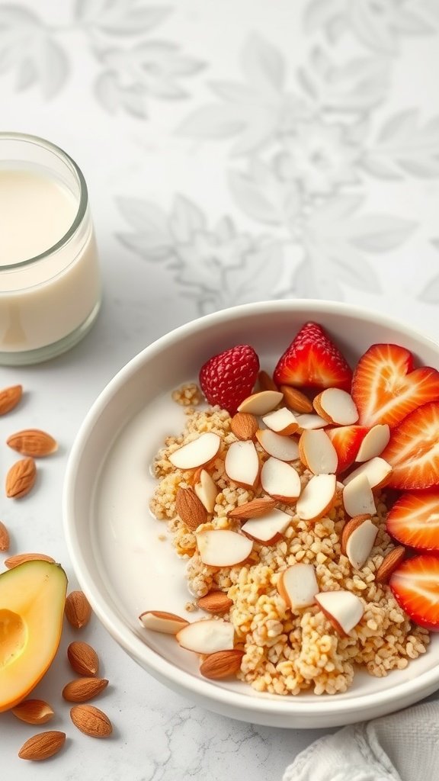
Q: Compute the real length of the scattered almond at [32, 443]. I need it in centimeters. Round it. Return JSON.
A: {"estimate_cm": 2}
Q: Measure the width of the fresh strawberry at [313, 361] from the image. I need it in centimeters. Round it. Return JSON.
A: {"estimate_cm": 3}
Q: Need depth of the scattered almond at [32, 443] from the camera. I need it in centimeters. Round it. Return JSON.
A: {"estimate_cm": 66}
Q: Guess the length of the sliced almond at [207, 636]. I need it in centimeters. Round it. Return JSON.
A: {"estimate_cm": 2}
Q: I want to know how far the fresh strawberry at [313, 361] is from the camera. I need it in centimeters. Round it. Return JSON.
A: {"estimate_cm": 62}
